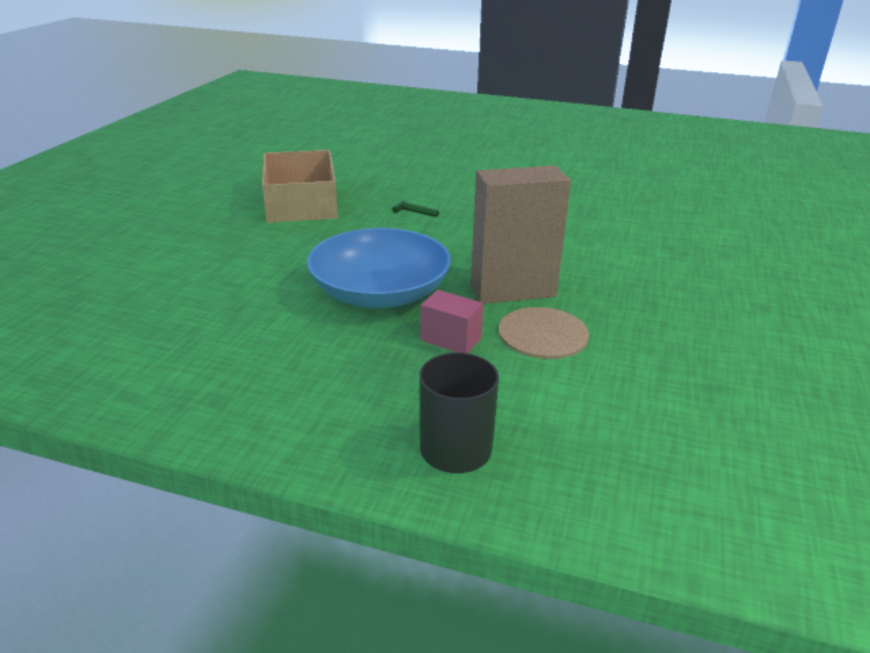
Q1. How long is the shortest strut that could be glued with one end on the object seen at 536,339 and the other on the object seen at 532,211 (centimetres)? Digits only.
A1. 2.1

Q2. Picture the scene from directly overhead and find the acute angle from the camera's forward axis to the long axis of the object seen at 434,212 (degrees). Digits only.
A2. 61

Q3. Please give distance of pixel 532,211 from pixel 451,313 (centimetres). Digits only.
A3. 13.3

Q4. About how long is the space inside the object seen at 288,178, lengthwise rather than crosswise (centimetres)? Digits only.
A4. 11.3

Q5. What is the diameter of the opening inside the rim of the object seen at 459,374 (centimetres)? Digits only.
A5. 5.3

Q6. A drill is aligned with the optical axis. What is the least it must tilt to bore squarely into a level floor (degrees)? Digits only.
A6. 58

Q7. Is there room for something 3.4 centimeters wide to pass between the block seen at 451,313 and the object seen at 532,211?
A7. Yes.

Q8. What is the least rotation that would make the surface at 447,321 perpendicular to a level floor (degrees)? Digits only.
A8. 1

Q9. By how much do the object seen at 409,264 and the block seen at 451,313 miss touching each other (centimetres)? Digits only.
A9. 1.6

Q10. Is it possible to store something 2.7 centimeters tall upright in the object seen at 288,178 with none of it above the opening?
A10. Yes.

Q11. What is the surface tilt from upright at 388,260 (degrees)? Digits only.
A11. 57

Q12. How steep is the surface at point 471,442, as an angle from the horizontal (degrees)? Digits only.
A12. 89

